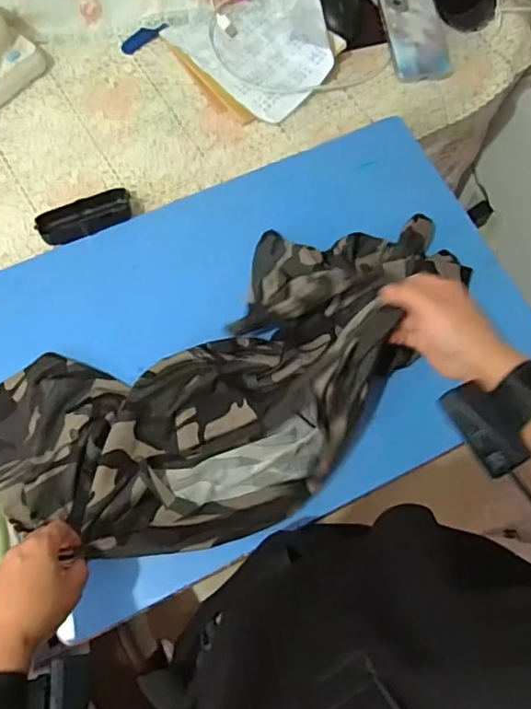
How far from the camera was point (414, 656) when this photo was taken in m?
0.195

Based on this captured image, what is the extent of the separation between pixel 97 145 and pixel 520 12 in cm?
59.9

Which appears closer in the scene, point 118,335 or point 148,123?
point 118,335

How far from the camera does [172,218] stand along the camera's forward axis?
69.7 centimetres

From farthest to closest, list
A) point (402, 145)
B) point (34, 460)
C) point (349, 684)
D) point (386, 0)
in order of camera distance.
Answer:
point (386, 0) > point (402, 145) > point (34, 460) > point (349, 684)

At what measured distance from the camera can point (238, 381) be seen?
58.1 centimetres

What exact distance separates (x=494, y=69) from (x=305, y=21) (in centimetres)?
27.5

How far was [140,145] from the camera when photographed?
72.1 centimetres

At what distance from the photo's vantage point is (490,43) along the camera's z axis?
2.652 feet

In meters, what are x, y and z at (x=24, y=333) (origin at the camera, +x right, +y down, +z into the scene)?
(-0.270, -0.023, 0.624)

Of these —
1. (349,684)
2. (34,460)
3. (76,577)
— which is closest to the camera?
(349,684)

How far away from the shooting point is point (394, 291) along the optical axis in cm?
49.6

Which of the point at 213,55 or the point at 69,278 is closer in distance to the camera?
the point at 69,278

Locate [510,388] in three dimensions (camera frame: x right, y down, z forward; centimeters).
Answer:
(18.7, 2.6, 42.9)

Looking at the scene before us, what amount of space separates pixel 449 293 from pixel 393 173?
0.269 metres

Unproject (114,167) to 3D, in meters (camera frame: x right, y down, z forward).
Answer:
(-0.190, -0.235, 0.709)

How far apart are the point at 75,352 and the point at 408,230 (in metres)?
0.399

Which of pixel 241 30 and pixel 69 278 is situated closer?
pixel 69 278

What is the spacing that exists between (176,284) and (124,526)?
288 millimetres

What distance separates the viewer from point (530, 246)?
1.059 m

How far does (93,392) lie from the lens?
1.934 feet

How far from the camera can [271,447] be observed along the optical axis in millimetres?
578

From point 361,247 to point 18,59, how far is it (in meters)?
0.492
